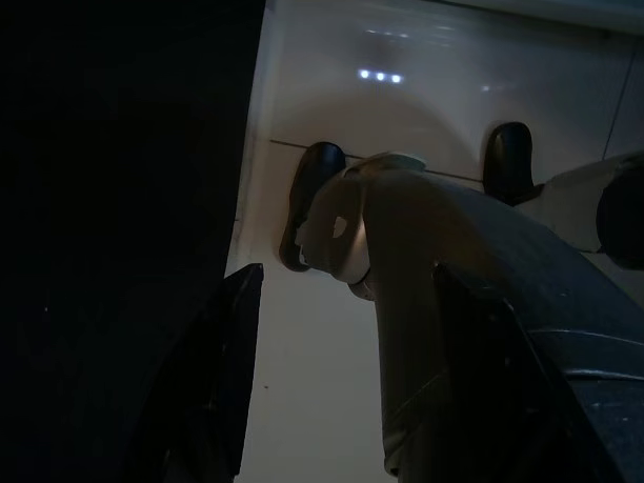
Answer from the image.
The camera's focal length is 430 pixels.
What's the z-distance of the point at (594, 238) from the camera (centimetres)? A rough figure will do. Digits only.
36
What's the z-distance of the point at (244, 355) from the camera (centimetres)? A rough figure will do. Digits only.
9
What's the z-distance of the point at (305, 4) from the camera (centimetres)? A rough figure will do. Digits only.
59
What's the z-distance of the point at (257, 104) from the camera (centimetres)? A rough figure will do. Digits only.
61
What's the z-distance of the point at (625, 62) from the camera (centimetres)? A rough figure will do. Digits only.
66
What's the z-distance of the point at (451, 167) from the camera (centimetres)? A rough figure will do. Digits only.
65
